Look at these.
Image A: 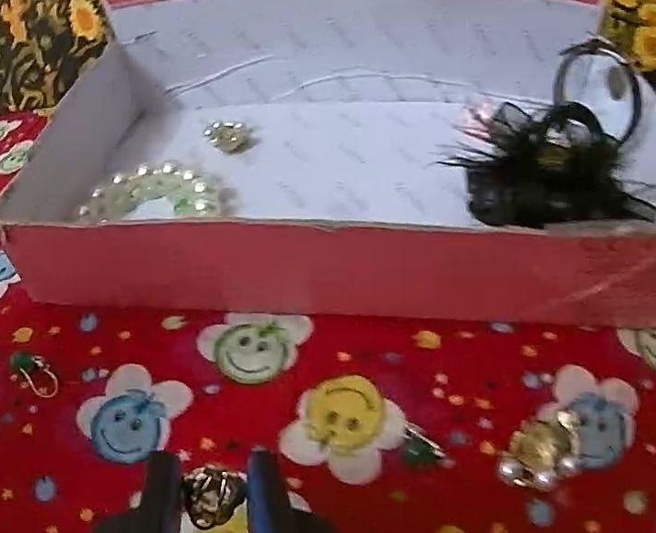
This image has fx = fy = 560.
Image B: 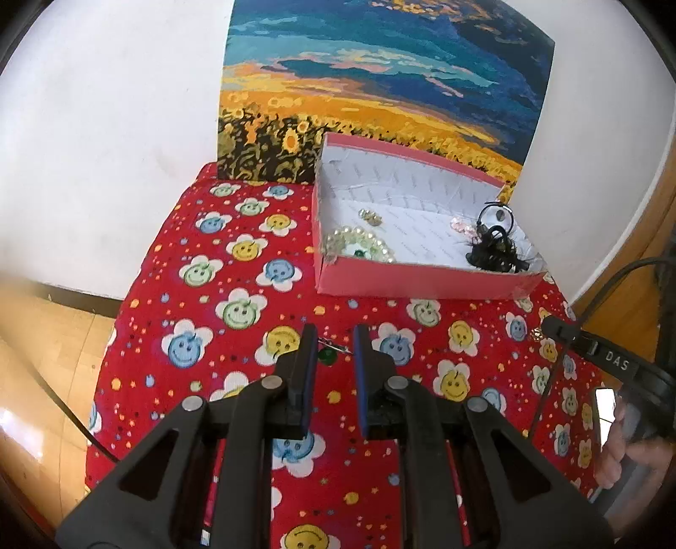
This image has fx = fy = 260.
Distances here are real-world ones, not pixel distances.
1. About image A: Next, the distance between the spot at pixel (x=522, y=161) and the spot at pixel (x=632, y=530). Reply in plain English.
Straight-line distance, the spot at pixel (x=522, y=161) to the spot at pixel (x=632, y=530): 13.6 centimetres.
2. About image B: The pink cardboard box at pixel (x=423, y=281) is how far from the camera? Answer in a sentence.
From where the picture was taken, the pink cardboard box at pixel (x=423, y=281) is about 21.2 centimetres away.
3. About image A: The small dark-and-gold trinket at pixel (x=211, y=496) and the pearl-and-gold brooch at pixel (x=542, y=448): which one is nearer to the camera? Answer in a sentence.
Between the small dark-and-gold trinket at pixel (x=211, y=496) and the pearl-and-gold brooch at pixel (x=542, y=448), the lens is nearest to the small dark-and-gold trinket.
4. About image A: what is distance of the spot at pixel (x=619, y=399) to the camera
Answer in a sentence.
Seen from the camera, the spot at pixel (x=619, y=399) lies at a depth of 17.6 centimetres.
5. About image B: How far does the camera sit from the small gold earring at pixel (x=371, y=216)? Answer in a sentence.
The depth at the small gold earring at pixel (x=371, y=216) is 30.4 centimetres.
